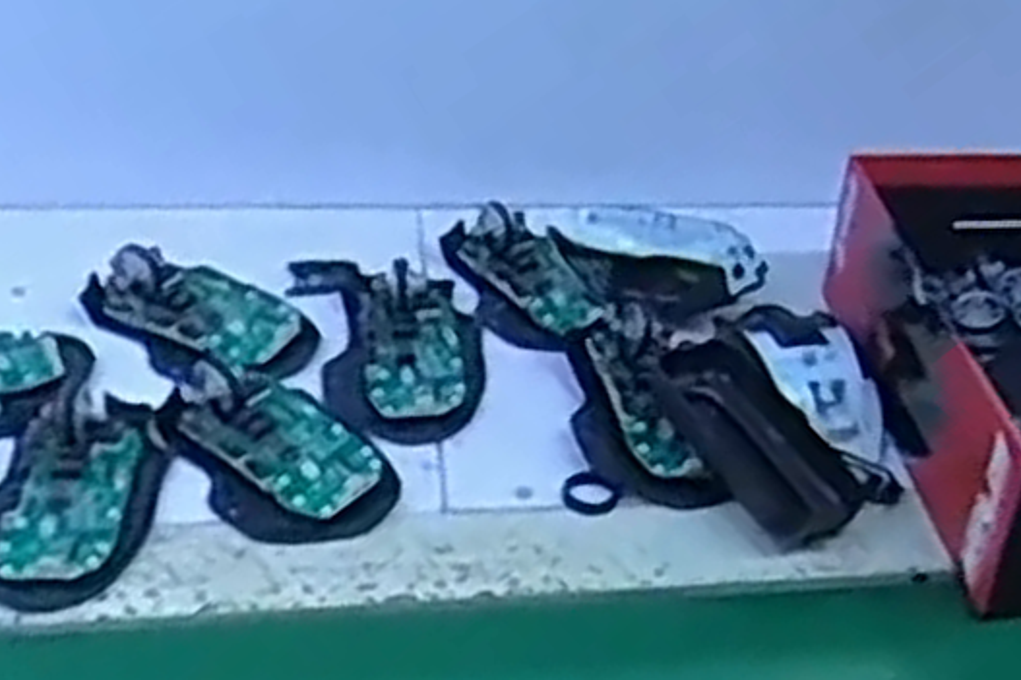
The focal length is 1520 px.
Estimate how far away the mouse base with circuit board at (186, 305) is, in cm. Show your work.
Endpoints: (88, 277), (302, 367)
True span ≈ 11.1 cm
Span in the image = √((302 - 88)² + (367 - 277)²) = 232 px
Distance from the camera = focal length × true span / span in the image = 1520 × 11.1 / 232 = 72.7 cm
